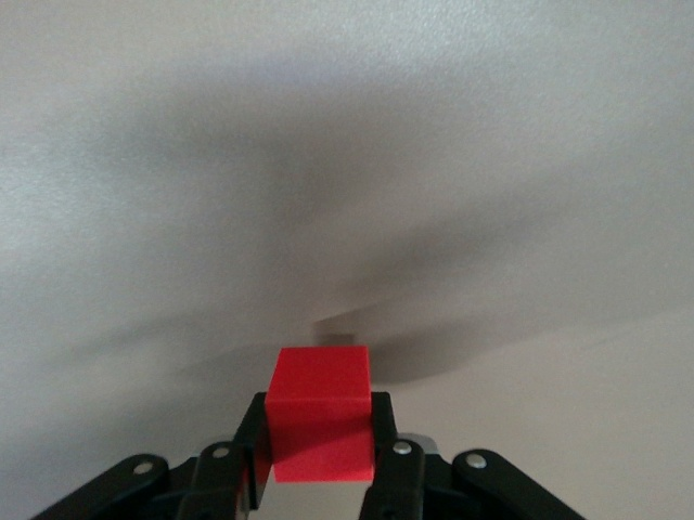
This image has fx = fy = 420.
**Which sits in front relative to the camera, the red cube at 321,403 or the spot at pixel 317,271?**
The red cube at 321,403

**So which is further, the spot at pixel 576,254 or the spot at pixel 118,410?**
The spot at pixel 118,410

**How far back from the spot at pixel 78,73 is the spot at pixel 676,323 along the optical axis, in meters?**
0.035 m

**So how far away from us is the spot at pixel 227,401 in this picture, in meters?**
0.198 m

**How far away does the spot at pixel 80,424 sit from the point where this was shot, in meters?**
0.204 m

**how far is it the red cube at 321,403 to the spot at pixel 118,410
I need it in meters.**
0.122 m

